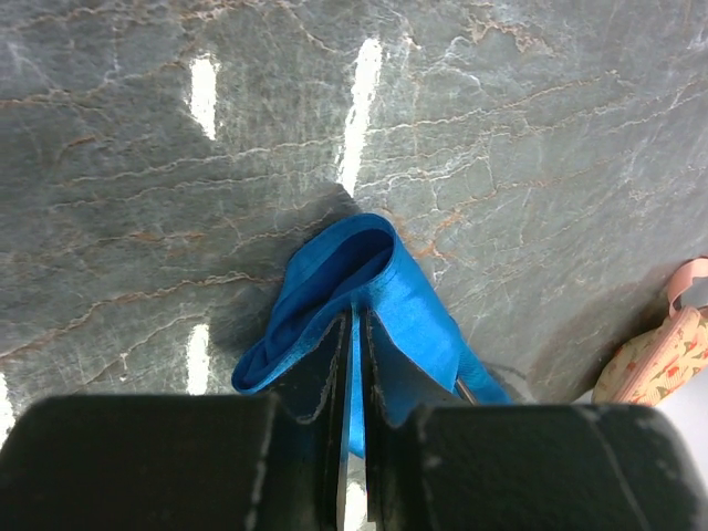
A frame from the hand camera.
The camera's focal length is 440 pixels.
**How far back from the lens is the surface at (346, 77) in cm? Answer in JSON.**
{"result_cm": 12.0}

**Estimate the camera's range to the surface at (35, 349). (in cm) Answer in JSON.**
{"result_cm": 11.3}

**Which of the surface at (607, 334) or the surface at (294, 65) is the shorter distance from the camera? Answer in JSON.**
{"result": "surface at (294, 65)"}

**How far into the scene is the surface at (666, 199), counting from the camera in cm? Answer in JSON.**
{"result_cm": 30.6}

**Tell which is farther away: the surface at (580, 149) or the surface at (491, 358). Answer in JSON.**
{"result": "surface at (491, 358)"}

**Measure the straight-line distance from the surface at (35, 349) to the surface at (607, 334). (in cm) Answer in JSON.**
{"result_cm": 44.3}

